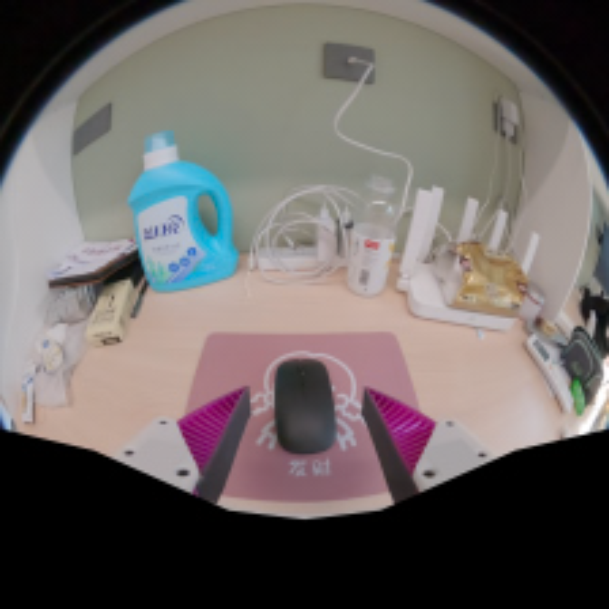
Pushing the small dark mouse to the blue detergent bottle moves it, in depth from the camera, farther
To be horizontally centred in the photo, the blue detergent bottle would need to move right.
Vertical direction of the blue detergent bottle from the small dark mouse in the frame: up
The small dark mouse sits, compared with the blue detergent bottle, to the right in the photo.
